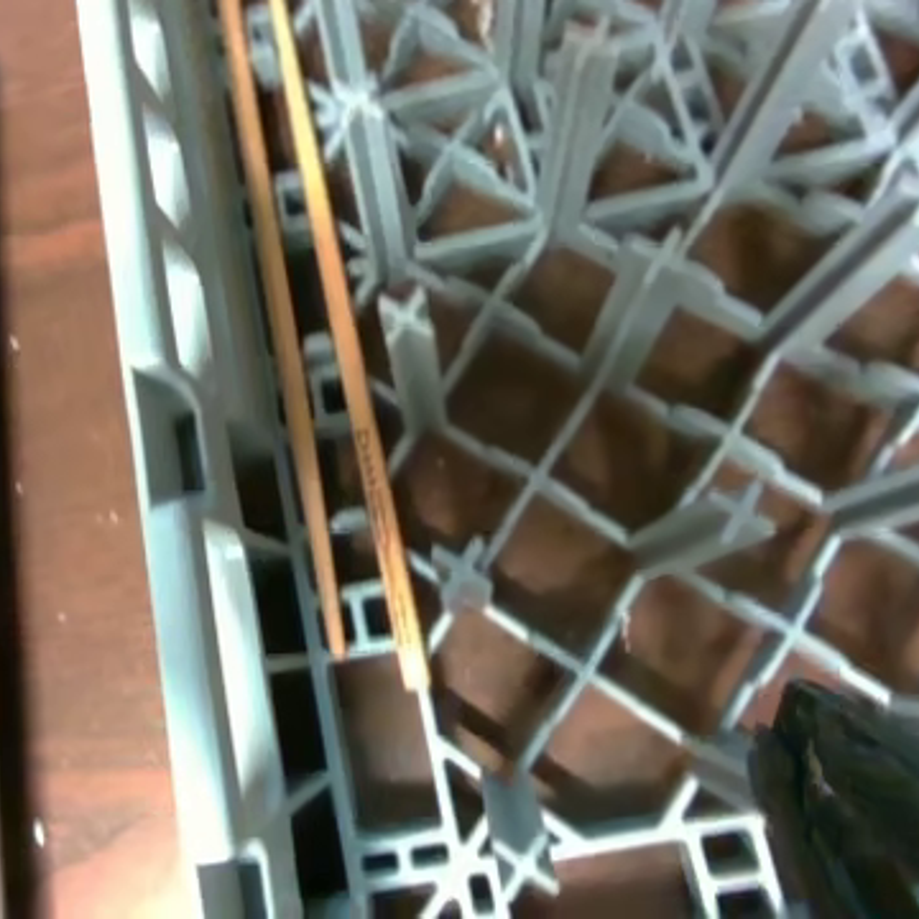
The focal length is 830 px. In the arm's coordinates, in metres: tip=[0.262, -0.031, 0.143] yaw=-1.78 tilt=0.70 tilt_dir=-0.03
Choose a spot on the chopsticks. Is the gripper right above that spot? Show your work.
Chopsticks: at (356, 389)
Where the gripper would land: (419, 709)
Offset right in the image ≈ -0.016 m
Offset up in the image ≈ 0.091 m
Image right, in the arm's axes = (cos(yaw), sin(yaw)) = (cos(-1.78), sin(-1.78)) = (-0.208, -0.978)
Image up, in the arm's axes = (-sin(yaw), cos(yaw)) = (0.978, -0.208)
Move = offset right × image right + offset up × image up = -0.016 × (-0.208, -0.978) + 0.091 × (0.978, -0.208) = (0.092, -0.003) m
Goal = tip + move = (0.262, -0.031) + (0.092, -0.003) = (0.354, -0.034) m
Length of the move = √(0.092² + (-0.003)²) = 0.092 m
Lined up (within 0.02 m)? 0.092 ≥ 0.02, so no
